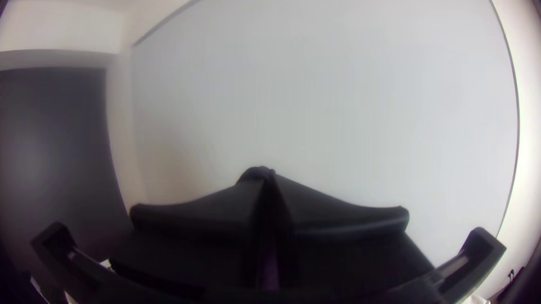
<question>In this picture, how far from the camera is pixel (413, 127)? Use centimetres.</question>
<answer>About 43.6 centimetres from the camera.</answer>
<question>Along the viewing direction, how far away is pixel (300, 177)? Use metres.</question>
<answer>Approximately 0.584 metres.</answer>
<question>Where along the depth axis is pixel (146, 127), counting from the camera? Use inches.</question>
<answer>Estimated at 35.1 inches.</answer>
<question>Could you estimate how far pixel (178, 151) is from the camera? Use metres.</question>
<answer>Its depth is about 0.792 metres.</answer>
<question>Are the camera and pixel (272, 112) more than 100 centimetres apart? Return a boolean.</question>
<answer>False</answer>
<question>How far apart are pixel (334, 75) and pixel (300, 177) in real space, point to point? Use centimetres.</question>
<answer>approx 32.3 centimetres</answer>
